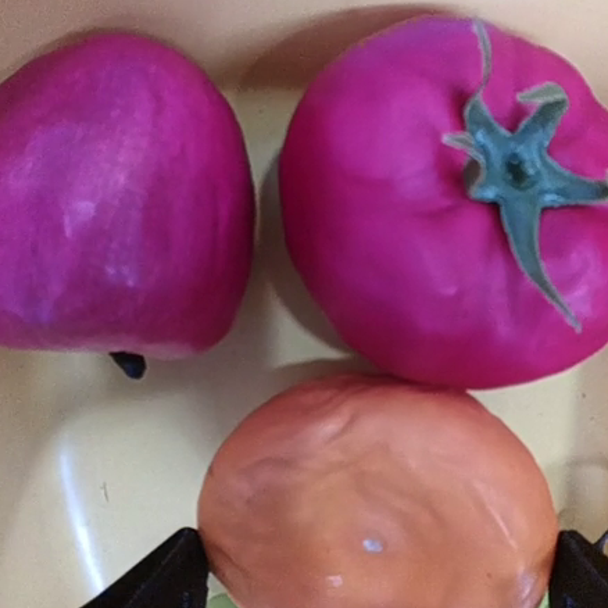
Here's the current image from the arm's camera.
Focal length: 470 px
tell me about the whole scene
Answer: three rounded pieces of what looks like toy produce sit on a shiny cream surface. two are magenta, one with a dark stem and one with a green star-shaped top like a tomato's, and the third is smooth and orange. dark gripper tips show on either side of the orange one, and there's a bit of green at the bottom edge.
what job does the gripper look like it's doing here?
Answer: picking up toy produce
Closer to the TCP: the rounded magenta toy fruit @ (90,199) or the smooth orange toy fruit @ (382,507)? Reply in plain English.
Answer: closer: the smooth orange toy fruit
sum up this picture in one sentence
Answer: a close-up of two magenta fruit-like items and an orange one on a cream surface, with dark gripper tips at the bottom.
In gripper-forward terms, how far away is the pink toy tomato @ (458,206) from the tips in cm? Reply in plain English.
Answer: 0.8 centimetres in the pointing direction.
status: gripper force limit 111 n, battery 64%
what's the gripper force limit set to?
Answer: the gripper force limit is 111 n.
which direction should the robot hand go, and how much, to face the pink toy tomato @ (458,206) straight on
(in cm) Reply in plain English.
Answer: I'd say 1.2 centimetres to the right and 7.4 centimetres up.
